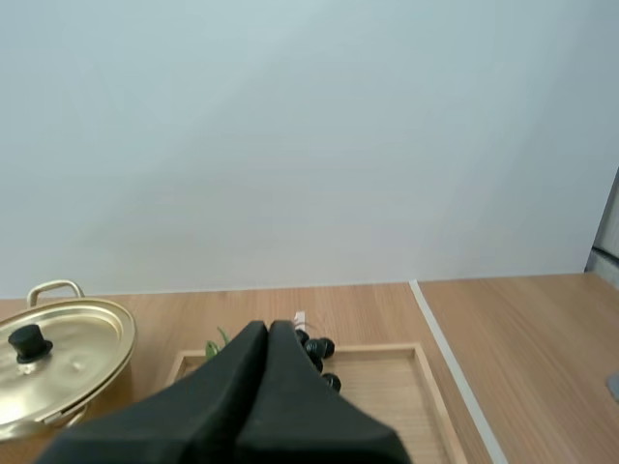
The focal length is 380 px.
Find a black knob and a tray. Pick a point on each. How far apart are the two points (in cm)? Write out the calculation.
Black knob: at (29, 342), depth ≈ 31.9 cm
Tray: at (388, 379), depth ≈ 37.7 cm
Difference in the image plane ≈ 32.4 cm
Depth difference = 37.7 - 31.9 = 5.8 cm
Total distance = √(difference in the image plane² + depth difference²) = √(32.4² + 5.8²) = 32.9 cm
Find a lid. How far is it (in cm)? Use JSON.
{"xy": [63, 348], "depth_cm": 33.8}
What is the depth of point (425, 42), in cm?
40.1
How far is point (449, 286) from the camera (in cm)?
53.2
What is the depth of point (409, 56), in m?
0.407
